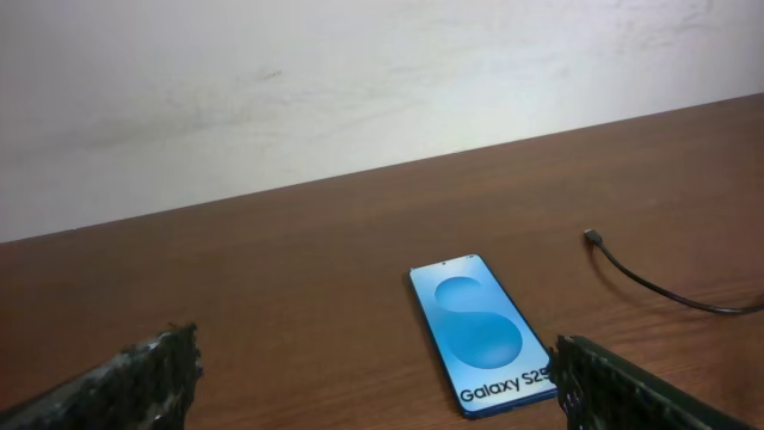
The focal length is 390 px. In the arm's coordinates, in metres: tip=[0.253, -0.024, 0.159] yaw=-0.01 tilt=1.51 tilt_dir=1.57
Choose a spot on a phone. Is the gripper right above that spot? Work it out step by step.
Phone: at (494, 357)
Where the gripper would land: below the picture
Error right in the picture ≈ 0.057 m
Error up in the picture ≈ 0.130 m
Picture right, in the arm's axes = (cos(yaw), sin(yaw)) = (cos(-0.01), sin(-0.01)) = (1.000, -0.010)
Picture up, in the arm's axes = (-sin(yaw), cos(yaw)) = (0.010, 1.000)
Move = error right × picture right + error up × picture up = 0.057 × (1.000, -0.010) + 0.130 × (0.010, 1.000) = (0.058, 0.129) m
Target = tip + move = (0.253, -0.024) + (0.058, 0.129) = (0.311, 0.105) m
Distance to move = √(0.058² + 0.129²) = 0.141 m
Lined up (within 0.02 m)? 0.141 ≥ 0.02, so no
